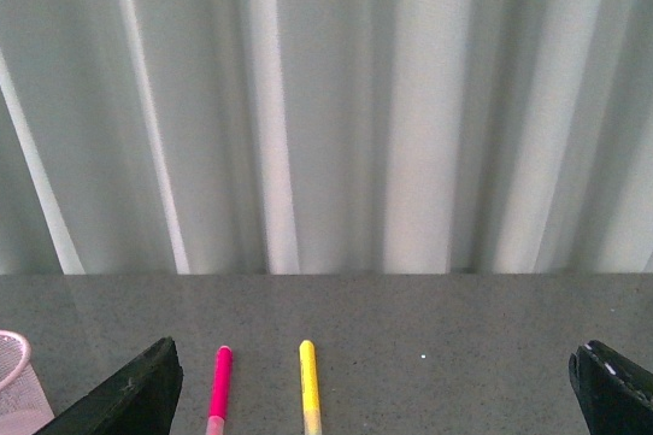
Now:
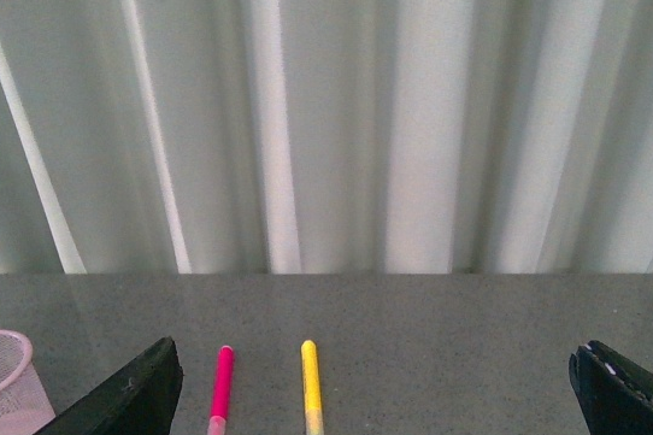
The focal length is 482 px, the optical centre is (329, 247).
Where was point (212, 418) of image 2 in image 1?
[211, 418]
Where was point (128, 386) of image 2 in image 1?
on the gripper
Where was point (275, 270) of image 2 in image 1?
[273, 271]
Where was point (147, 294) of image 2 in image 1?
[146, 295]
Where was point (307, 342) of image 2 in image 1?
[306, 342]
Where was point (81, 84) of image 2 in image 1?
[79, 86]
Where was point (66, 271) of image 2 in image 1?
[65, 272]
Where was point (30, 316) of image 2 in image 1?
[29, 317]
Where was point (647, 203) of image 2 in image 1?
[644, 202]
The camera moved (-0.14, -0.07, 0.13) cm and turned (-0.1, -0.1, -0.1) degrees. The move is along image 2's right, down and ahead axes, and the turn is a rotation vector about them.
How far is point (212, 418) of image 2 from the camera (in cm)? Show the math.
Same point in image 1: (211, 418)
Lens distortion: small
Without the rotation = (211, 418) rotated by (0.1, 0.1, 0.1) degrees = (212, 417)
Disparity in y = 417 - 418 = -1 px, too small to triangulate
Estimated depth ≈ 44.0 cm
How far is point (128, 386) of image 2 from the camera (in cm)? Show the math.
Same point in image 1: it moves with the camera, so can't triangulate
Estimated depth ≈ 8.2 cm
